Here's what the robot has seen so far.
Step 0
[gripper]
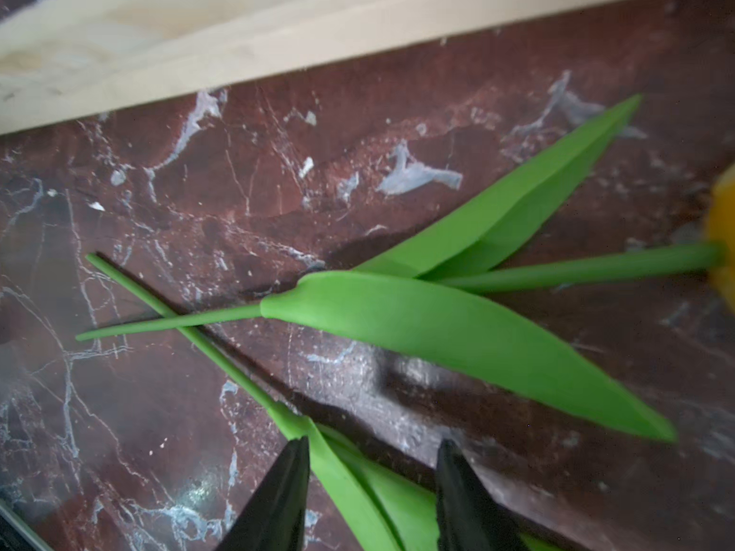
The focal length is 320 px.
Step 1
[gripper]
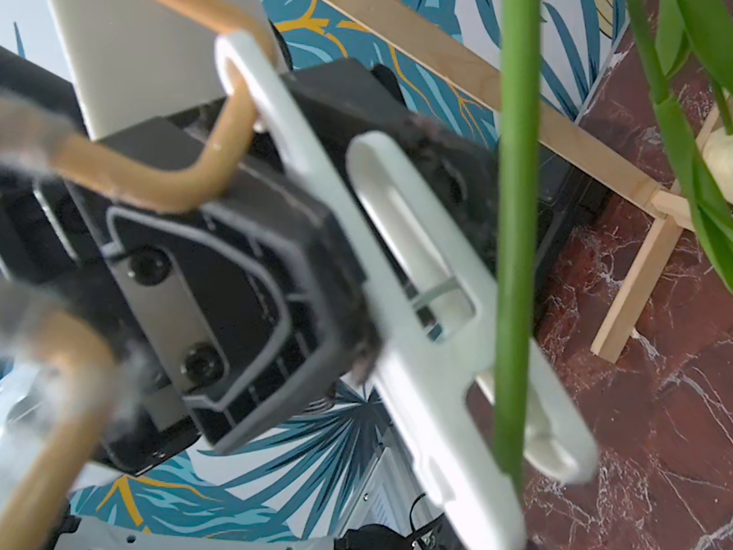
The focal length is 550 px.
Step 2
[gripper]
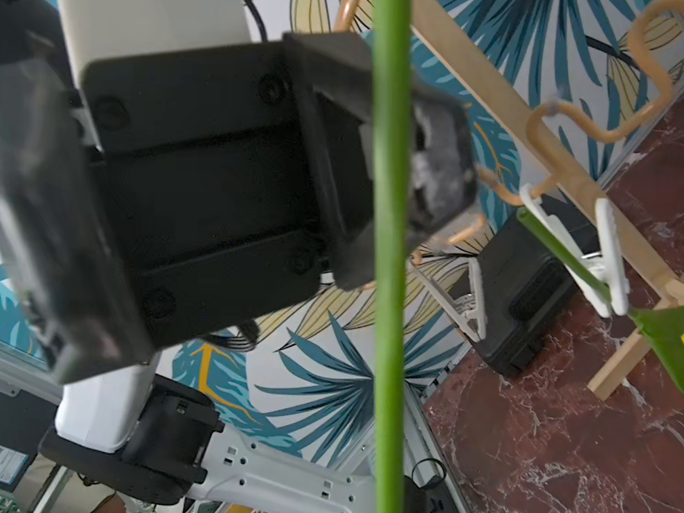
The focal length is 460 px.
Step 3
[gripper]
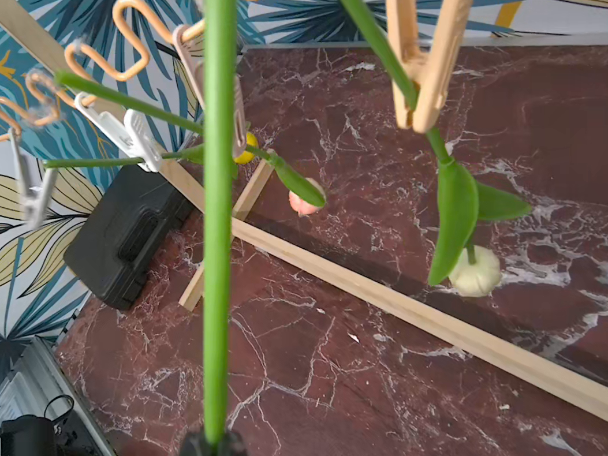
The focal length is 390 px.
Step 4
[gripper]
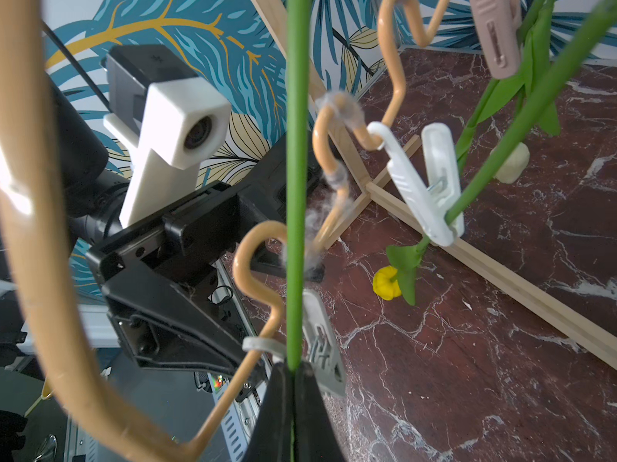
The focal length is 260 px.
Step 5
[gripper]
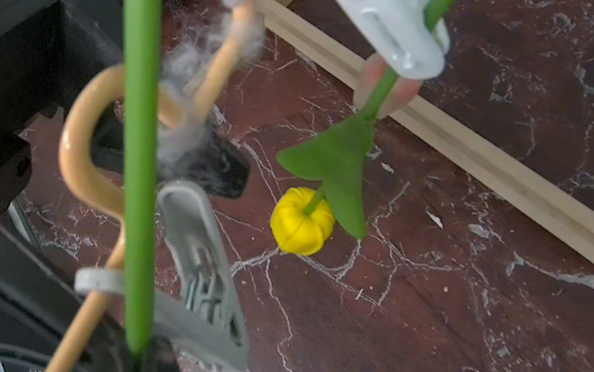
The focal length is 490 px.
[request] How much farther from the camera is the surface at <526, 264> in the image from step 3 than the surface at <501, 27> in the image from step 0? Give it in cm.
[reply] 37.3
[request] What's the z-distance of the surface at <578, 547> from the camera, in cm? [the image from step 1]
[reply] 43.9
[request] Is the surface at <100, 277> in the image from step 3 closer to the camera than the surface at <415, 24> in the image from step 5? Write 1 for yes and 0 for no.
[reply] 0
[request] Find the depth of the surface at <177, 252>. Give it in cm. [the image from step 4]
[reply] 16.0
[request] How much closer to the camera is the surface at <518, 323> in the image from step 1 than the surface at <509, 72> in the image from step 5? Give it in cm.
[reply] 39.5
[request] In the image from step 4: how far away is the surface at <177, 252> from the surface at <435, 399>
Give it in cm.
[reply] 36.6
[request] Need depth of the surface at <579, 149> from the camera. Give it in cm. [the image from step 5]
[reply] 44.0
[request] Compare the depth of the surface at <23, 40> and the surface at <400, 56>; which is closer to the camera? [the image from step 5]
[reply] surface at <23, 40>
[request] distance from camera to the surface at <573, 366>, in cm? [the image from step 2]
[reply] 55.6
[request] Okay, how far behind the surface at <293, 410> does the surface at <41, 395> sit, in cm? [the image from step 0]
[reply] 12.1
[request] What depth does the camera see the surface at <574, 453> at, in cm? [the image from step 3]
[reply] 37.5
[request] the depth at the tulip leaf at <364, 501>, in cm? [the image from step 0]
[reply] 10.9
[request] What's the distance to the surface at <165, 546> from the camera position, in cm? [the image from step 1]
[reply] 44.4
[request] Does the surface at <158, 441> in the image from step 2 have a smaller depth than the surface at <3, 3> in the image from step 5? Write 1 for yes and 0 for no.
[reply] 0
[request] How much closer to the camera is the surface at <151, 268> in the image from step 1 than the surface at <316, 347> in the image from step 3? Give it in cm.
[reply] 36.1
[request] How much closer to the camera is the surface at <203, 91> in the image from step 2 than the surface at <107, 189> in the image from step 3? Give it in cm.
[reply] 57.5
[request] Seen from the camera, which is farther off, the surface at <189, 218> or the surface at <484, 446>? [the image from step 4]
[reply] surface at <484, 446>
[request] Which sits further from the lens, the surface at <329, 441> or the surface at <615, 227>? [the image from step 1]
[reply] surface at <329, 441>
